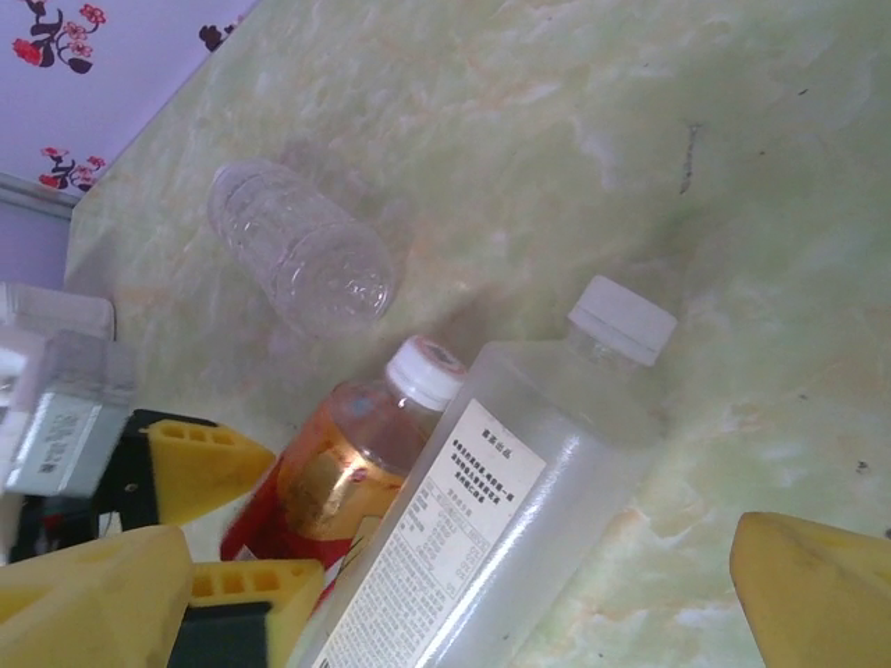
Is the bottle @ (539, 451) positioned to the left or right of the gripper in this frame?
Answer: right
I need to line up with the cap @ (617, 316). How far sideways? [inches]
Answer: 2 inches to the right
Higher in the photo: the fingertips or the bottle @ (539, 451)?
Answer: the bottle @ (539, 451)
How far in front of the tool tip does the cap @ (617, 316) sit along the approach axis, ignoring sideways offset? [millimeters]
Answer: 81 millimeters
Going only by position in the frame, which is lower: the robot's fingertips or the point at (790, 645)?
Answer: the point at (790, 645)
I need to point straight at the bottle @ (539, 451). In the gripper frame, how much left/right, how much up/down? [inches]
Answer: 1 inch to the right; 1 inch down
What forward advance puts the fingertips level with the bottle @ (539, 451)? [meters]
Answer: 0.06 meters
